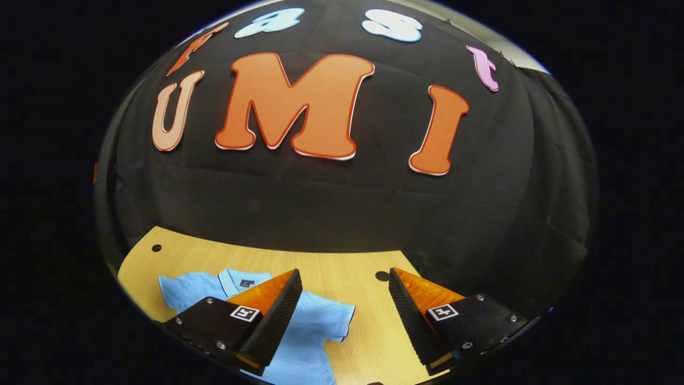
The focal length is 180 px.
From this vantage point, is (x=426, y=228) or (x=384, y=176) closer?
(x=384, y=176)

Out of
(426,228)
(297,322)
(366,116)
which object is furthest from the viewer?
(426,228)

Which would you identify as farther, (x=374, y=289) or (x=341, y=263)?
(x=341, y=263)

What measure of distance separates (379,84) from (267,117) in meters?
0.266

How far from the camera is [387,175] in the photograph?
17.02 inches

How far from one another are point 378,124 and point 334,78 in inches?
6.27

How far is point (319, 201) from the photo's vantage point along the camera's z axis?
442 mm

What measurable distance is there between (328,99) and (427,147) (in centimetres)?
28.1

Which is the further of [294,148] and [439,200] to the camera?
[439,200]

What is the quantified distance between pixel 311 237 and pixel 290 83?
0.470 metres

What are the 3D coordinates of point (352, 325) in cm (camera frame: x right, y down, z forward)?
(2.1, 31.5, 27.3)

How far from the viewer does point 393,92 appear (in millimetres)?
322

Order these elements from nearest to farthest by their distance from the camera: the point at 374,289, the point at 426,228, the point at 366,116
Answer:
the point at 366,116
the point at 374,289
the point at 426,228

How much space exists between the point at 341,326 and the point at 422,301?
303 mm

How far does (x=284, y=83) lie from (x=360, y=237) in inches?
20.68

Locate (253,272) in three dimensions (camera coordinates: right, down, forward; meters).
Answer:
(-0.239, 0.228, 0.370)

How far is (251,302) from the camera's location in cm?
7.9

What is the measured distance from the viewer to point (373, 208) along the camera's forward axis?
478 mm

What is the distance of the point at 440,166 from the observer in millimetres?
432

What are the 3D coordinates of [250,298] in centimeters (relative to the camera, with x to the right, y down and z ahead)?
(-6.2, 7.8, 8.5)

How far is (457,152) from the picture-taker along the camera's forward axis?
415 mm

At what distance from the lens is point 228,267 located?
365 mm

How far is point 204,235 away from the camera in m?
0.431
